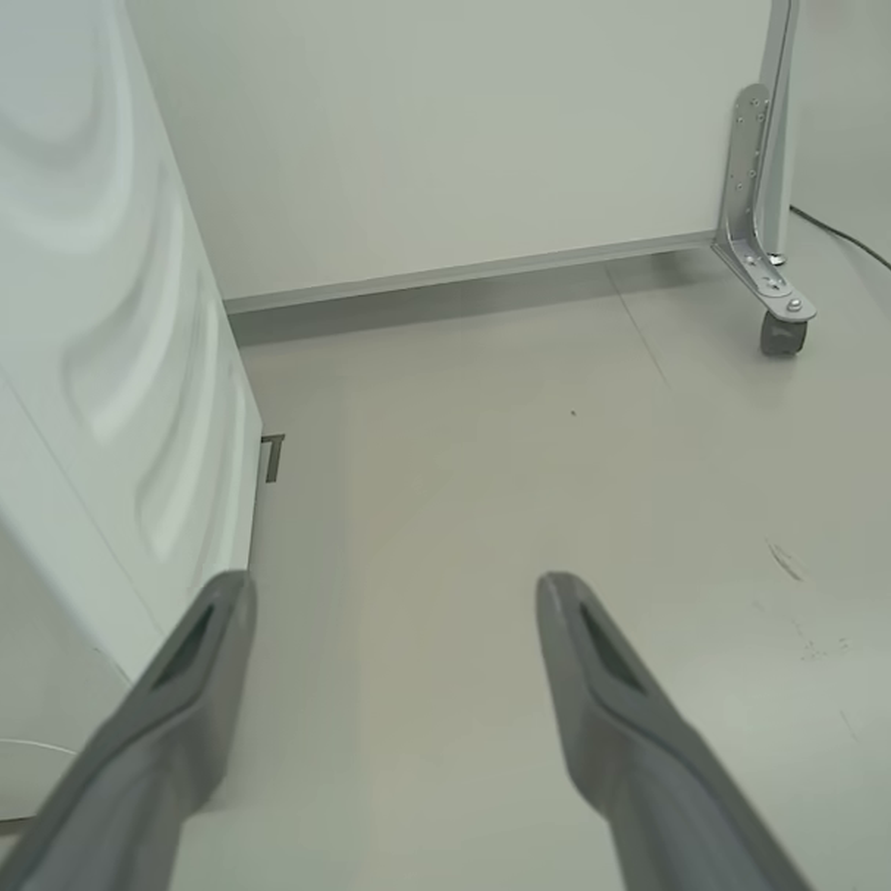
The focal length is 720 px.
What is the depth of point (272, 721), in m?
0.52
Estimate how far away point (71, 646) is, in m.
0.34
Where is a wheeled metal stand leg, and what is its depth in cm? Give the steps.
Location: (736, 244)
Endpoints: (732, 125), (780, 356)
Size in pixels = sqrt((780 - 732)**2 + (356 - 125)**2) = 236 px
Actual size ~ 24.1 cm
Distance = focal length * actual size / size in pixels = 720 * 24.1 / 236 = 73.5 cm
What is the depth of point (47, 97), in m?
0.35
